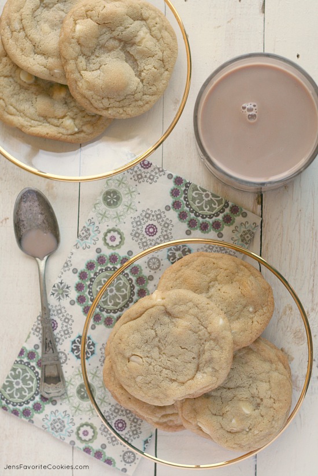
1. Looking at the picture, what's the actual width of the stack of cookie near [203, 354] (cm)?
Approximately 13.5 cm.
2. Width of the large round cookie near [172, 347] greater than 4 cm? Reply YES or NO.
YES
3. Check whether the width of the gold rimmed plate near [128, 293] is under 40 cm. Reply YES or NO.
YES
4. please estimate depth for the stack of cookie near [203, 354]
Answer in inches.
I'd estimate 19.2 in.
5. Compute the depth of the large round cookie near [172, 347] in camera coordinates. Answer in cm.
Approximately 49.0 cm.
